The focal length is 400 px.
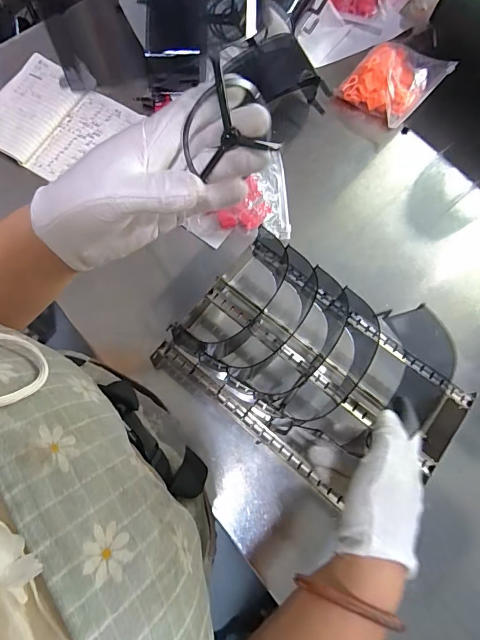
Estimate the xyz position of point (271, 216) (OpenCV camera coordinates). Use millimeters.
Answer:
(39, -149, 573)

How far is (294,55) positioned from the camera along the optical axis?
612 millimetres

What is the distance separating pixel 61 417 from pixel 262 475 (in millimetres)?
330

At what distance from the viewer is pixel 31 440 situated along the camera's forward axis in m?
0.190

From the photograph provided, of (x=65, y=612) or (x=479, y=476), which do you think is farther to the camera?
(x=479, y=476)

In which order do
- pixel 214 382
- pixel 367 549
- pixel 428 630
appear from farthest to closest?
1. pixel 428 630
2. pixel 214 382
3. pixel 367 549

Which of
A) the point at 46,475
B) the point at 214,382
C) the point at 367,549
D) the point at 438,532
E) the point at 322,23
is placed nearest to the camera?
the point at 46,475

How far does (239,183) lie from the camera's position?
26.9 cm

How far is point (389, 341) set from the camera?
1.609 ft

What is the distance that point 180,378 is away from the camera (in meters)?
0.552

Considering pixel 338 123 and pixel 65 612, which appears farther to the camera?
pixel 338 123

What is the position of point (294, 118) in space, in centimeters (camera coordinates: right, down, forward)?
(8.1, -32.1, 63.6)

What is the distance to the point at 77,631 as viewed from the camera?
6.43 inches

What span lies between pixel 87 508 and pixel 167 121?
224 mm

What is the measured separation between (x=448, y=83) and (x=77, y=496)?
0.872m

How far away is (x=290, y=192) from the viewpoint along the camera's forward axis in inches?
23.57

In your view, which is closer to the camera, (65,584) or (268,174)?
(65,584)

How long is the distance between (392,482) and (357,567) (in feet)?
0.216

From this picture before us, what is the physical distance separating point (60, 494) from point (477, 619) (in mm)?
1188

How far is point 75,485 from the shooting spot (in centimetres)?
19.5

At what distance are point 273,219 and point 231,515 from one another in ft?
1.262

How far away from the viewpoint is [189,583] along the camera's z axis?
22.2cm

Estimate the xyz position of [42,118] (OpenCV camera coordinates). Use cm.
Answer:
(-30.1, -30.5, 55.7)
